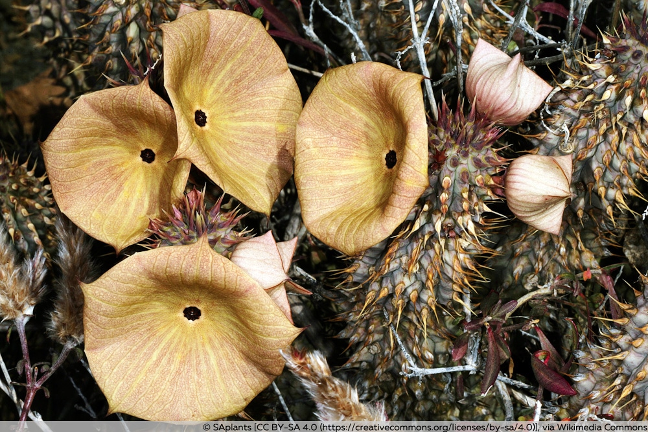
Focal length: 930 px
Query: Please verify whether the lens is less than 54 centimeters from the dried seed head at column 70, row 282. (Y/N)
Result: Y
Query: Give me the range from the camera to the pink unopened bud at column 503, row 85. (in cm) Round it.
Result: It's about 34 centimeters away.
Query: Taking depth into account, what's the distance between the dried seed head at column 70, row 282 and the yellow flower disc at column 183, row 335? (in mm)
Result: Estimated: 59 millimeters.
